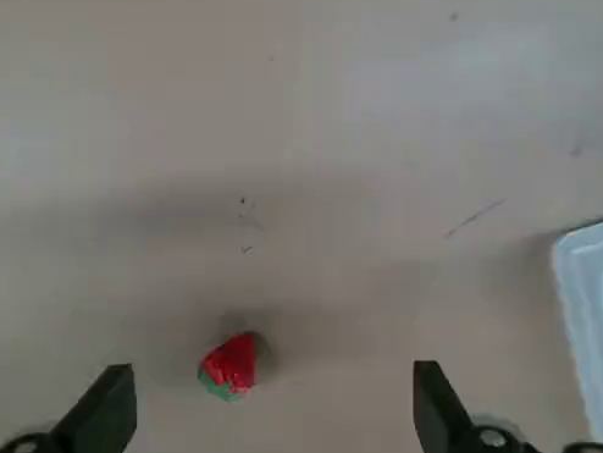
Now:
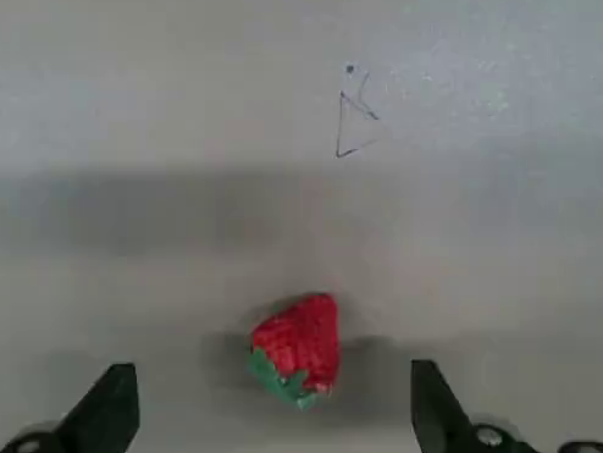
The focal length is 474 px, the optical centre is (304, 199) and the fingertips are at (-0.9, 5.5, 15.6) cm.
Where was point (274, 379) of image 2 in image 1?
[213, 387]
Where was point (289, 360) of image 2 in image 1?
[222, 376]
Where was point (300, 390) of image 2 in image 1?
[230, 393]
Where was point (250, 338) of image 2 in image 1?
[199, 364]
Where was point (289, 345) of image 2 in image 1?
[221, 367]
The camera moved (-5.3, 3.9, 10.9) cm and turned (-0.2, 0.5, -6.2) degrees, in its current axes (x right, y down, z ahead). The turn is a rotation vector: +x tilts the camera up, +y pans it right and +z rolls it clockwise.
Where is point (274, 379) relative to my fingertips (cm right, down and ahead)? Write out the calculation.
In image 1: (213, 387)
Lens distortion: small
With the camera's turn undone = (213, 387) rotated by (0.2, -0.5, 6.2) degrees = (189, 374)
Parallax in x = 189 - 274 = -85 px
Pixels from centre = 189 - 304 = -115 px
Depth = (focal length · move right - pixels from centre · move ahead) / parallax = (474 · (-5.3) - (-115) · 10.9) / (-85) = (-2512.2 - (-1253.5)) / (-85) = -1258.7 / (-85) = 14.8 cm
Right of the camera = (x - centre x) · depth / focal length = (274 - 304) · 14.8 / 474 = -0.9 cm
Down from the camera = (y - centre y) · depth / focal length = (379 - 199) · 14.8 / 474 = 5.6 cm
From the fingertips = (right, down, depth) - fingertips = (-0.9, 5.6, 14.8) - (-0.9, 5.5, 15.6) = (0.0, 0.1, -0.8) cm
Between the fingers? yes
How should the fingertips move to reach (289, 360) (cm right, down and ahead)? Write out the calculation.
In image 1: (222, 376)
Lens distortion: small
With the camera's turn undone = (222, 376) rotated by (0.2, -0.5, 6.2) degrees = (199, 364)
Parallax in x = 199 - 289 = -90 px
Pixels from centre = 199 - 304 = -105 px
Depth = (focal length · move right - pixels from centre · move ahead) / parallax = (474 · (-5.3) - (-105) · 10.9) / (-90) = (-2512.2 - (-1144.5)) / (-90) = -1367.7 / (-90) = 15.2 cm
Right of the camera = (x - centre x) · depth / focal length = (289 - 304) · 15.2 / 474 = -0.5 cm
Down from the camera = (y - centre y) · depth / focal length = (360 - 199) · 15.2 / 474 = 5.2 cm
From the fingertips = (right, down, depth) - fingertips = (-0.5, 5.2, 15.2) - (-0.9, 5.5, 15.6) = (0.4, -0.3, -0.4) cm
Between the fingers? yes
